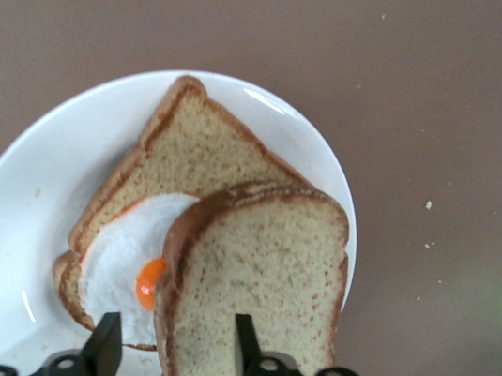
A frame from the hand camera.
- Which horizontal and vertical shift centers the end effector on the plate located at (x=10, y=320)? A rough figure will do.
- Jog 8 cm left and 0 cm up.
- What's the camera depth reading for the plate? A rough figure will do.
- The plate sits about 18 cm away.
